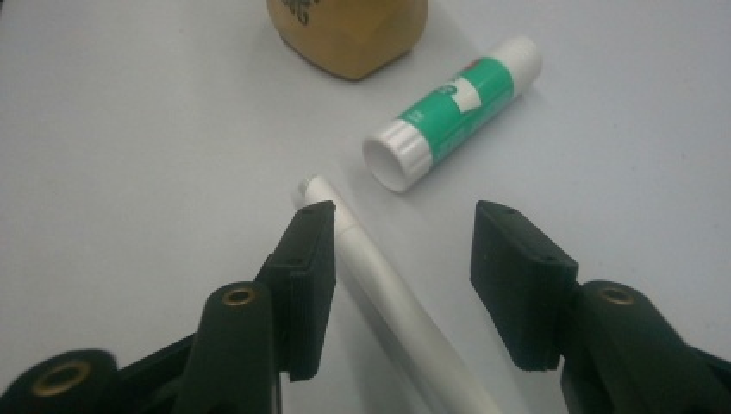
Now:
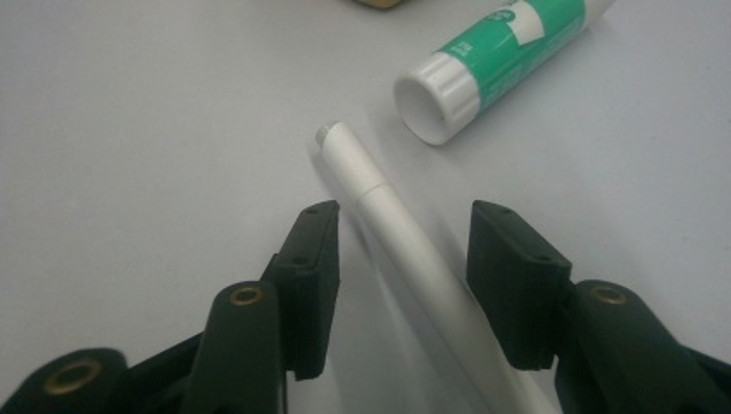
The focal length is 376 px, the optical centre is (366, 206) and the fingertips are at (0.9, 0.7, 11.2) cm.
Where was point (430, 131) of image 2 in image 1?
[393, 182]
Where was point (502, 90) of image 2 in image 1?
[450, 148]
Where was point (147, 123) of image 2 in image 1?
[150, 178]
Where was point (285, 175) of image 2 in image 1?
[272, 220]
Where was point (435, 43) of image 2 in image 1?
[397, 109]
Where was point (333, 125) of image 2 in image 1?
[313, 177]
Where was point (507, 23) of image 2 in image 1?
[451, 95]
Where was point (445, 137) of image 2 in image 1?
[405, 185]
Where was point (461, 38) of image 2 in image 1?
[414, 108]
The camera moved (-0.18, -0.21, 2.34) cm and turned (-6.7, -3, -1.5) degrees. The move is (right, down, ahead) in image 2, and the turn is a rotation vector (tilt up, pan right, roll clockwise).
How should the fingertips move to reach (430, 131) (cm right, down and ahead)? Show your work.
Same point in image 1: (393, 182)
Lens distortion: small
With the camera's turn undone = (393, 182) rotated by (6.7, 3, 1.5) degrees = (415, 138)
Shift in x = 415 − 430 = -15 px
Pixels from centre = 415 − 366 = 49 px
Depth = (focal length × move right − pixels from centre × move ahead) / shift = (376 × (-0.18) − 49 × 2.34) / (-15) = (-67.68 − 114.66) / (-15) = -182.34 / (-15) = 12.2 cm
Right of the camera = (x − centre x) × depth / focal length = (430 − 366) × 12.2 / 376 = 2.1 cm
Down from the camera = (y − centre y) × depth / focal length = (131 − 206) × 12.2 / 376 = -2.4 cm
Offset = (right, down, depth) − fingertips = (2.1, -2.4, 12.2) − (0.9, 0.7, 11.2) = (1.2, -3.1, 1.0) cm
Would closing now pinch that exact spot? no
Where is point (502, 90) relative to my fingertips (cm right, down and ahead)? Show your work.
Same point in image 1: (450, 148)
Lens distortion: small
With the camera's turn undone = (450, 148) rotated by (6.7, 3, 1.5) degrees = (476, 103)
Shift in x = 476 − 502 = -26 px
Pixels from centre = 476 − 366 = 110 px
Depth = (focal length × move right − pixels from centre × move ahead) / shift = (376 × (-0.18) − 110 × 2.34) / (-26) = (-67.68 − 257.4) / (-26) = -325.08 / (-26) = 12.5 cm
Right of the camera = (x − centre x) × depth / focal length = (502 − 366) × 12.5 / 376 = 4.5 cm
Down from the camera = (y − centre y) × depth / focal length = (90 − 206) × 12.5 / 376 = -3.9 cm
Offset = (right, down, depth) − fingertips = (4.5, -3.9, 12.5) − (0.9, 0.7, 11.2) = (3.6, -4.6, 1.3) cm
Would closing now pinch that exact spot? no
